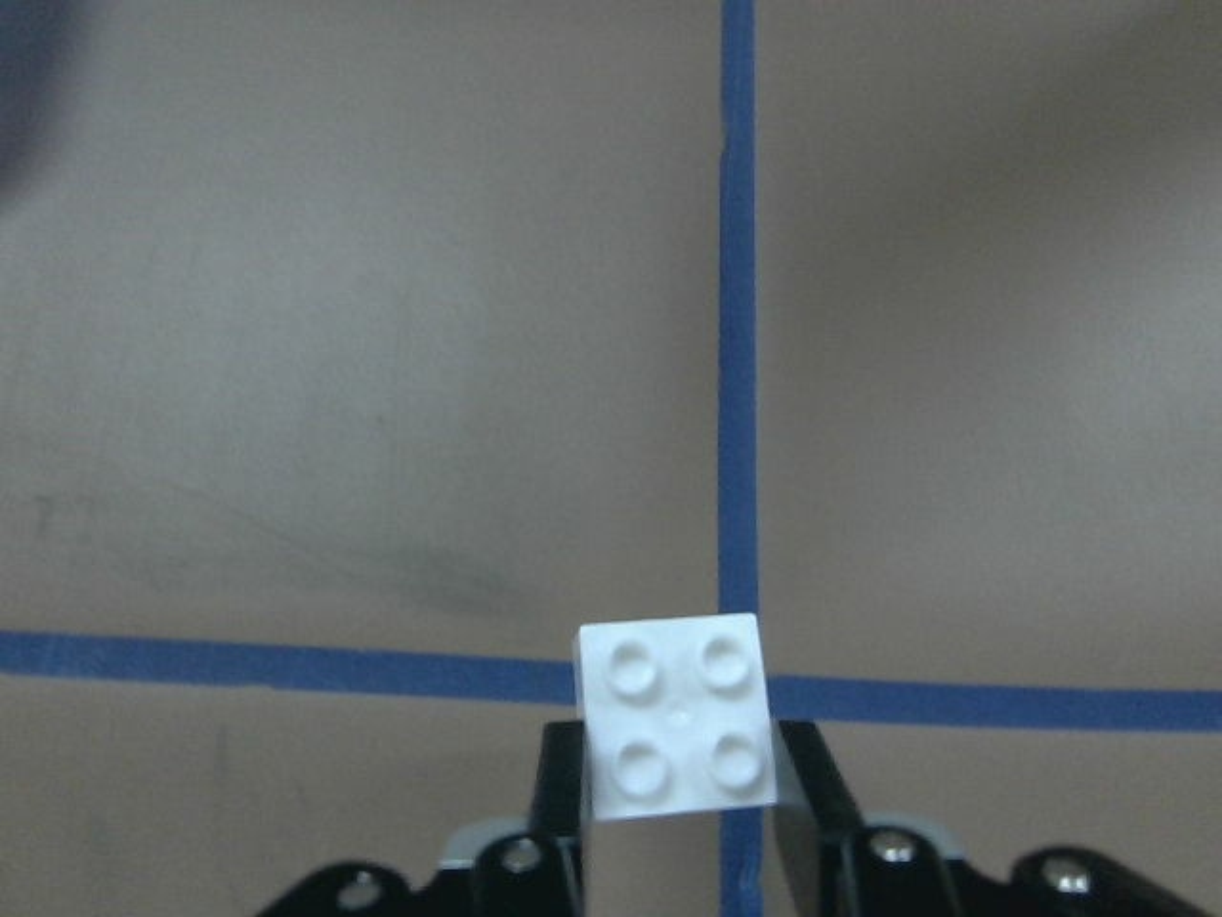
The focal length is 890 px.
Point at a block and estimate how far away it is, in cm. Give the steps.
Location: (673, 692)
Edges: (665, 619), (684, 811)
Span in the image = √((684 - 665)² + (811 - 619)²) = 193 px
Real span ≈ 3.1 cm
Depth = focal length × real span / span in the image = 890 × 3.1 / 193 = 14.3 cm
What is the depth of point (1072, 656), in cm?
22.0
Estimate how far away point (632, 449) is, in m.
0.229
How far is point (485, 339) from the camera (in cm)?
23.5
